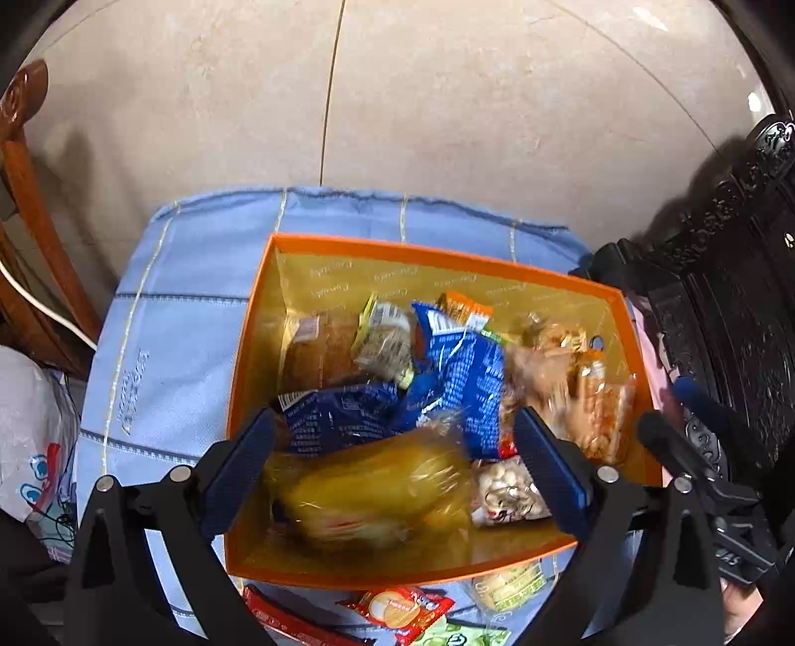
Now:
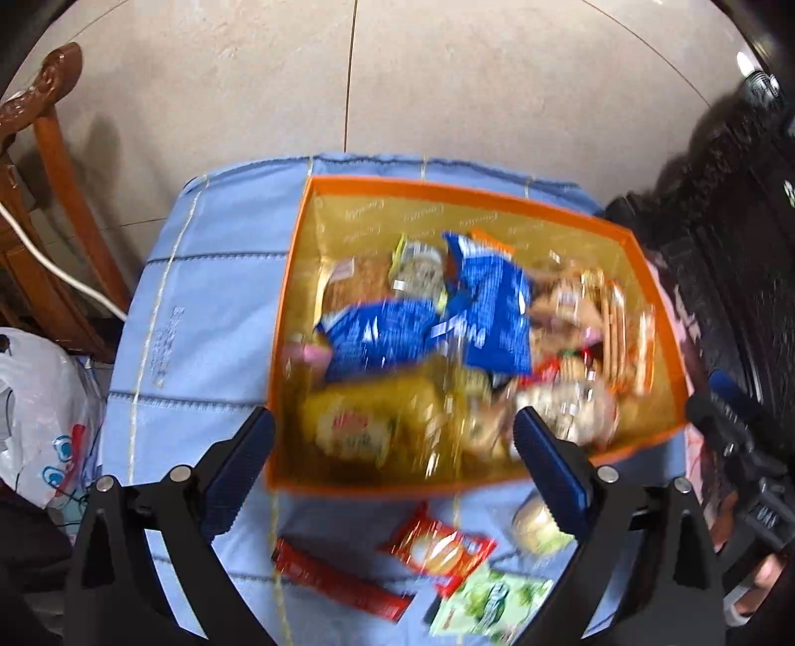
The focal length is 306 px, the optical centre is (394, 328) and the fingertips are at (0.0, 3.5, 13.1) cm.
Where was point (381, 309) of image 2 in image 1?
[340, 396]
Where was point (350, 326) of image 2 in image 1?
[307, 411]
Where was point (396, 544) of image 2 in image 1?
[355, 602]
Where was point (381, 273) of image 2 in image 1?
[347, 339]
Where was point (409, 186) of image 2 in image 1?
[380, 247]
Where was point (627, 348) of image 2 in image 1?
[603, 418]
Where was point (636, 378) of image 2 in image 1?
[609, 448]
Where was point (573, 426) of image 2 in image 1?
[535, 503]
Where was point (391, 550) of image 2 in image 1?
[351, 606]
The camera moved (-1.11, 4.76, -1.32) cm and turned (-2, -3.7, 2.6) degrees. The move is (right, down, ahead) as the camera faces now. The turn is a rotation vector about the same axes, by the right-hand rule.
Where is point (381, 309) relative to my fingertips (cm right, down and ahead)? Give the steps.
Match in image 1: (340, 396)
Lens distortion: small
Without the rotation = (340, 396) rotated by (2, 3.7, -2.6) degrees = (363, 386)
Disparity in y = 386 - 309 = 77 px
Pixels from centre = 386 - 328 = 58 px
Depth = (focal length * move down - pixels from centre * move ahead) / disparity = (306 * 4.76 - 58 * (-1.32)) / 77 = (1456.56 - (-76.56)) / 77 = 1533.12 / 77 = 19.9 cm
Right of the camera = (x - centre x) * depth / focal length = (381 - 394) * 19.9 / 306 = -0.8 cm
Down from the camera = (y - centre y) * depth / focal length = (309 - 328) * 19.9 / 306 = -1.2 cm
Offset = (right, down, depth) - fingertips = (-0.8, -1.2, 19.9) - (0.0, 3.5, 13.1) = (-0.8, -4.7, 6.8) cm
Between the fingers? no
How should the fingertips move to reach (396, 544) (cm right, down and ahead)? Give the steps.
Match in image 1: (355, 602)
Lens distortion: too large to triangulate
Depth by eye ~ 19.7 cm
Right of the camera ~ 0.2 cm
Down from the camera ~ 17.0 cm
Offset = (right, down, depth) - fingertips = (0.2, 17.0, 19.7) - (0.0, 3.5, 13.1) = (0.2, 13.5, 6.6) cm
Between the fingers? no
